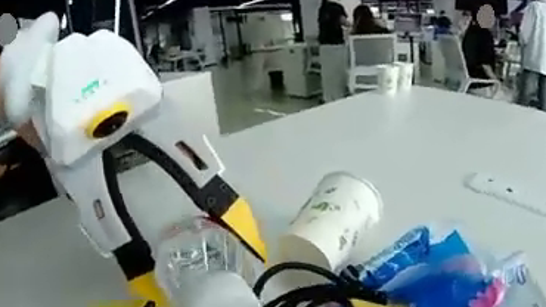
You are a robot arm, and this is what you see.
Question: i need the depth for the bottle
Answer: Maybe 16.1 cm.

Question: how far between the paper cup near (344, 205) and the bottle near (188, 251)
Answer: I get 13.3 cm.

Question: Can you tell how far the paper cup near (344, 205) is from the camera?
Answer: Roughly 23.5 cm from the viewpoint.

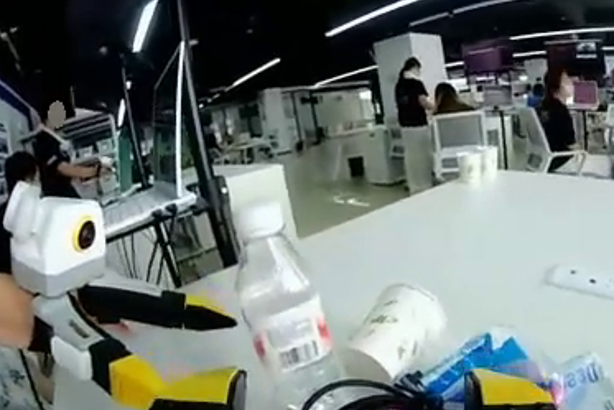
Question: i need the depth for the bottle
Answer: Maybe 21.4 cm.

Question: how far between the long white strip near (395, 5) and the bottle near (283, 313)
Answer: I get 463.7 cm.

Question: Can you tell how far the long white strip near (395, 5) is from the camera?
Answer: Roughly 378.7 cm from the viewpoint.

